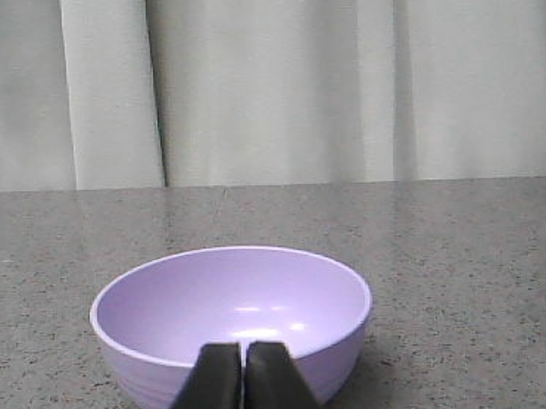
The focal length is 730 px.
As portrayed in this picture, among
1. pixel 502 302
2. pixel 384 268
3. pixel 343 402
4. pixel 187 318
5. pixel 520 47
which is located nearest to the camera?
pixel 343 402

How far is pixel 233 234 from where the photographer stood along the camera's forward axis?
2.000 ft

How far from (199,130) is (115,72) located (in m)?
0.102

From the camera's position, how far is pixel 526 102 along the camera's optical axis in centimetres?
72.4

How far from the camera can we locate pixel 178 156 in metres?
0.758

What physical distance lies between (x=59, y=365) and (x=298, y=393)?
13.47 inches

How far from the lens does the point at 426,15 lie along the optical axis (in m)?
0.719

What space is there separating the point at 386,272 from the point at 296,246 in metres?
0.086

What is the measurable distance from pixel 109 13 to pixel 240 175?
0.675 ft

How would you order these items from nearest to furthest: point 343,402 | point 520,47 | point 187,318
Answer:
point 343,402, point 187,318, point 520,47

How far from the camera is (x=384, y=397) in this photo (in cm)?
36.6

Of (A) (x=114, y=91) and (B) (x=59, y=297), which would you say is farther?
(A) (x=114, y=91)

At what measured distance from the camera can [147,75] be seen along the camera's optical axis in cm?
71.9

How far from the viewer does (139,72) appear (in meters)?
0.717

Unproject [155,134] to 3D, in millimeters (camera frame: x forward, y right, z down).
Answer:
(741, -120, -71)

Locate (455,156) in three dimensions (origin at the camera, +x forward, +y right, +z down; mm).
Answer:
(750, 185, -48)

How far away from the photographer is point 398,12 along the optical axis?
0.720 metres

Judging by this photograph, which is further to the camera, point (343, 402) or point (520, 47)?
point (520, 47)

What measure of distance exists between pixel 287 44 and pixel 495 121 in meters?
0.219

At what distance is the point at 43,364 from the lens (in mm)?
410

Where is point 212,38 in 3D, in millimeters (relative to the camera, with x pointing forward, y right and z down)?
(733, -61, -166)

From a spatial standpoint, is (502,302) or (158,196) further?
(158,196)

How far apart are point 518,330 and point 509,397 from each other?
7.6cm
